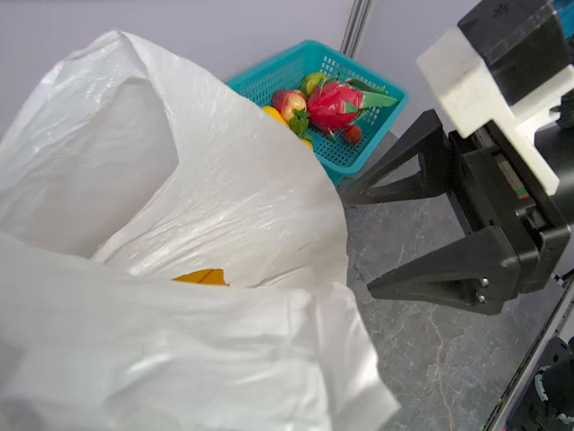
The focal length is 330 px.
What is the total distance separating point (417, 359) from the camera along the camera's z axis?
44.3 cm

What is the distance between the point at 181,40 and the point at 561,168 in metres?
0.639

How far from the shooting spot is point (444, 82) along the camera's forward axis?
125 mm

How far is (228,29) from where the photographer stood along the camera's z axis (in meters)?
0.674

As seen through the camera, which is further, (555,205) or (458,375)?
(458,375)

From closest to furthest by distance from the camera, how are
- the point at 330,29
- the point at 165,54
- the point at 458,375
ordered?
the point at 165,54
the point at 458,375
the point at 330,29

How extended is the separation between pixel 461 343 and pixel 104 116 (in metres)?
0.511

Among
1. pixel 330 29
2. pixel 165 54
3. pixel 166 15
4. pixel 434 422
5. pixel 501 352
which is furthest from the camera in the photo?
pixel 330 29

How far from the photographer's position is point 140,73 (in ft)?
0.643

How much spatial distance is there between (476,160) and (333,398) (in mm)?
155

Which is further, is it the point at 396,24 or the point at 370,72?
the point at 396,24

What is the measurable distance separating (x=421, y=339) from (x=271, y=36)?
0.647m

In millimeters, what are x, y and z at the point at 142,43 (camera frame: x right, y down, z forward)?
(-83, -94, 207)

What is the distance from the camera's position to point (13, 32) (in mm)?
496

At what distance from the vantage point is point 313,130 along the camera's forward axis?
716 millimetres

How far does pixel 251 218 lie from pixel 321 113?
0.434 m

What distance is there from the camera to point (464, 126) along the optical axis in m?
0.130

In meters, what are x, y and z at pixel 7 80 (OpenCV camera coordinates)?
(-0.396, -0.180, 0.525)

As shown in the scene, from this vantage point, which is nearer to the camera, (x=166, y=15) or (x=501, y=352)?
(x=501, y=352)

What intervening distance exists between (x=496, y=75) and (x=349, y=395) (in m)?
0.116

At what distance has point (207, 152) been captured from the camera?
26.1 cm

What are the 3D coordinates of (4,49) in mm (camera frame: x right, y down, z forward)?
(-382, -210, 501)

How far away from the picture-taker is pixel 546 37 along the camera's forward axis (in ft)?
0.363
